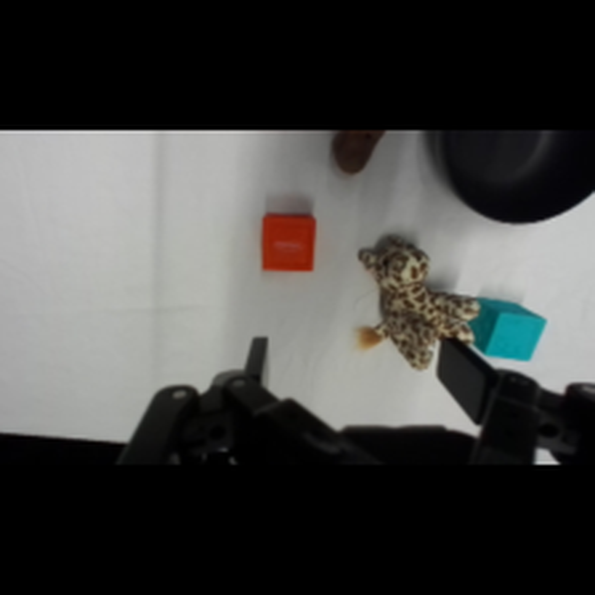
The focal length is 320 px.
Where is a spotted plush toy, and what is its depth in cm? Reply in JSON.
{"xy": [415, 317], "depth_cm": 35.0}
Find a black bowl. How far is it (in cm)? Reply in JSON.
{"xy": [508, 176], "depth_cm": 36.2}
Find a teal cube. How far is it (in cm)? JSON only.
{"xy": [503, 330], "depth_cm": 36.6}
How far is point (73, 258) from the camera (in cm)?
39.3
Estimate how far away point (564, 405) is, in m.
0.107
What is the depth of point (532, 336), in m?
0.367
